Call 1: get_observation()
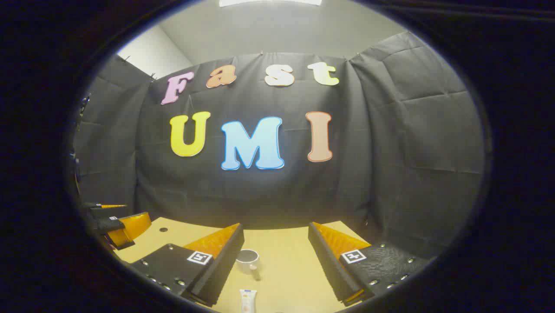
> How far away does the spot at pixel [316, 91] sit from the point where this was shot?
Roughly 76.7 centimetres.
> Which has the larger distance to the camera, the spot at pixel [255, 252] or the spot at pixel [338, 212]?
The spot at pixel [338, 212] sits farther back.
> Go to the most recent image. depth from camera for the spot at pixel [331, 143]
Close to 77.2 centimetres.
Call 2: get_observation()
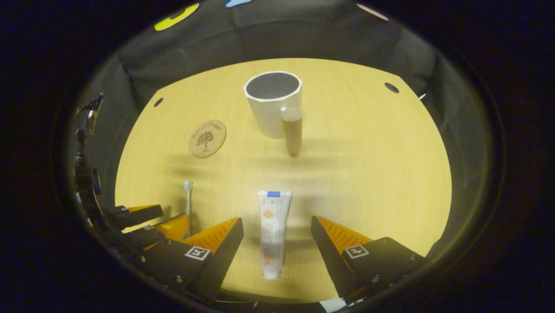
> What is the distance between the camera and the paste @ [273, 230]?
Approximately 17.1 centimetres.
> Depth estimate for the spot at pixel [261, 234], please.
Its depth is about 17.2 centimetres.
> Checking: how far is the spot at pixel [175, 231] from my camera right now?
I'd estimate 12.7 centimetres.
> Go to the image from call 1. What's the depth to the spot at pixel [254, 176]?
Roughly 71.7 centimetres from the viewpoint.
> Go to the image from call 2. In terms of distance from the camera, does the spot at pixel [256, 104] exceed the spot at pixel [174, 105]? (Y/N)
N
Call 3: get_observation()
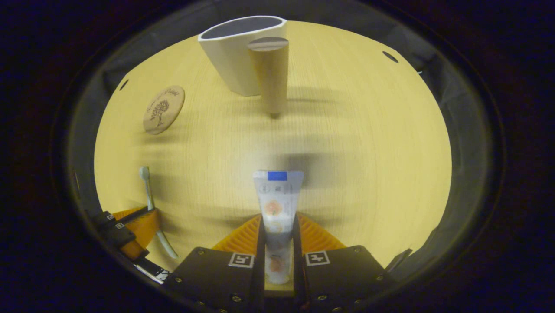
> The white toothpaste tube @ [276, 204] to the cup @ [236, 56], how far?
About 14.9 centimetres apart.
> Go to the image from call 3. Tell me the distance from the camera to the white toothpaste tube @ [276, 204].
Roughly 12.0 centimetres.
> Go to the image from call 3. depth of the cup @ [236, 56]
The cup @ [236, 56] sits about 8.0 centimetres away.
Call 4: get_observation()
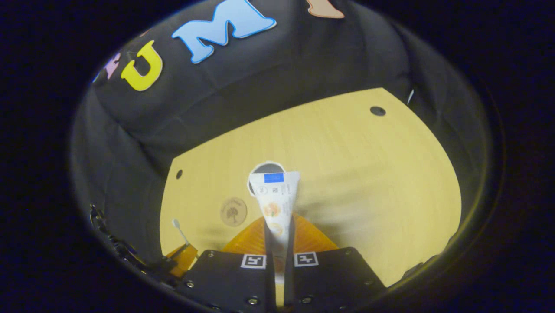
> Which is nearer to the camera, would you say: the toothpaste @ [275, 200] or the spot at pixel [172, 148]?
It's the toothpaste @ [275, 200].
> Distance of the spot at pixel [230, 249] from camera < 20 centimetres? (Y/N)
Y
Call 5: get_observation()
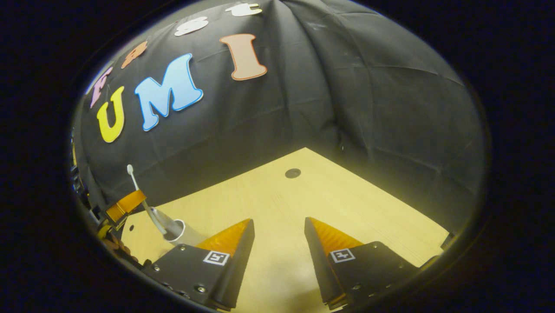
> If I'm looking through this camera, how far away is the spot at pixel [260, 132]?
Approximately 60.5 centimetres.
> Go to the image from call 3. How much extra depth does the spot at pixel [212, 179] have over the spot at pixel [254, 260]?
Around 8.1 centimetres, I think.
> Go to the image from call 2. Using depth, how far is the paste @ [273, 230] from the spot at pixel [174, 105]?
The distance is about 48.3 centimetres.
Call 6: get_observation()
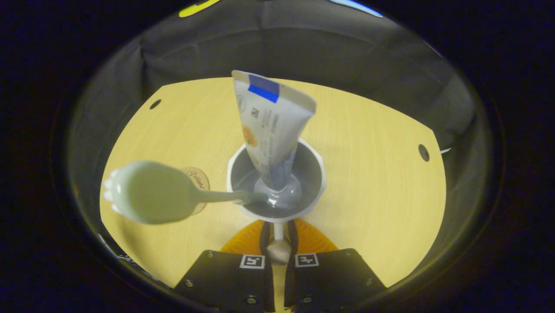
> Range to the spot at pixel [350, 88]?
Close to 34.4 centimetres.
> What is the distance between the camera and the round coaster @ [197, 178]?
Its depth is about 20.3 centimetres.
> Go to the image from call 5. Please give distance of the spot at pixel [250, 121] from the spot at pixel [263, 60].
About 33.8 centimetres.
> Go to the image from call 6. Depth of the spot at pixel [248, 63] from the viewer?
Somewhere near 35.6 centimetres.
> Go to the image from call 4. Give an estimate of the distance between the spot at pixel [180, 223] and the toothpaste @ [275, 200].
They're about 45.4 centimetres apart.
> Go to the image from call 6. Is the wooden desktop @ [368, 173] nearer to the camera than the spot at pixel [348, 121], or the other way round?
That's the wooden desktop @ [368, 173].
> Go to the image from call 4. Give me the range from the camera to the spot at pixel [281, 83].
Around 45.1 centimetres.
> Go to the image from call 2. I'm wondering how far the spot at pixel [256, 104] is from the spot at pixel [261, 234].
20.3 centimetres
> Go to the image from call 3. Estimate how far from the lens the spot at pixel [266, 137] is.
Around 14.8 centimetres.
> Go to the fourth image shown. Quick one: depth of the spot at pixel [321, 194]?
It's about 28.8 centimetres away.
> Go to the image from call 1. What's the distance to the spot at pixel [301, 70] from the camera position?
I'd say 76.9 centimetres.
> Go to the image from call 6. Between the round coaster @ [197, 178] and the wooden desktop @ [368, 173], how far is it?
Looks like 29.6 centimetres.
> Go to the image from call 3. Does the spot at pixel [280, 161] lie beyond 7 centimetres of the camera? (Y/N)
Y
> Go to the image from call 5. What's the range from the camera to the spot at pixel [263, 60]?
Its depth is about 47.4 centimetres.
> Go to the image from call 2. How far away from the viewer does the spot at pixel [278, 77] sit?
That's 19.3 centimetres.
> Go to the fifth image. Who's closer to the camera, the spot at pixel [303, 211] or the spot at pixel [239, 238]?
The spot at pixel [239, 238] is nearer.
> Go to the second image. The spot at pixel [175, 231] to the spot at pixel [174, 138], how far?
I get 25.2 centimetres.
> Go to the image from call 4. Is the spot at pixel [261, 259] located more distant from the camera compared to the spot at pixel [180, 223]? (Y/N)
N
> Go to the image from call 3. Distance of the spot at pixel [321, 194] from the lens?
The depth is 14.4 centimetres.
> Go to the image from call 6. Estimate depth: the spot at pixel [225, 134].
That's 24.9 centimetres.
